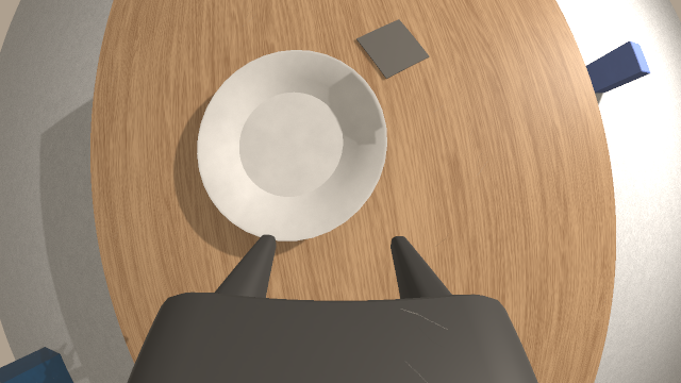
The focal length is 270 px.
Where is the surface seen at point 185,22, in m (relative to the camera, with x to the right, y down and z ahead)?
(-0.211, -0.229, 0.278)

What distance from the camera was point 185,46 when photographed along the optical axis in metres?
0.277

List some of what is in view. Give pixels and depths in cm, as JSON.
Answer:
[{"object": "plate", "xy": [292, 145], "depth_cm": 26.5}, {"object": "tile", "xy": [393, 48], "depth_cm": 26.5}]

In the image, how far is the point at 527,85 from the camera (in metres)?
0.261

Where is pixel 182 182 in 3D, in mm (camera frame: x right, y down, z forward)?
(-179, -10, 273)

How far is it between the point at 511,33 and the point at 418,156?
22.3 cm

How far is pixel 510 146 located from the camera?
0.261m

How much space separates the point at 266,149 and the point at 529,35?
1.213ft

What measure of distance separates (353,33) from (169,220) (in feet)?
0.986

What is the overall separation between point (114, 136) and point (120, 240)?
0.143 meters

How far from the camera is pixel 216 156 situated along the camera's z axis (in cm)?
25.7

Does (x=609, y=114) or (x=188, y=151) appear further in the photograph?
(x=609, y=114)

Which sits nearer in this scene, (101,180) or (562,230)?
(562,230)

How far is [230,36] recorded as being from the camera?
27.5 cm

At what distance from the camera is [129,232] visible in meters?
0.275

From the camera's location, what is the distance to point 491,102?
0.862 ft

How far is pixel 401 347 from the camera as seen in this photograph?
0.141 ft

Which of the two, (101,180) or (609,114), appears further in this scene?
(609,114)
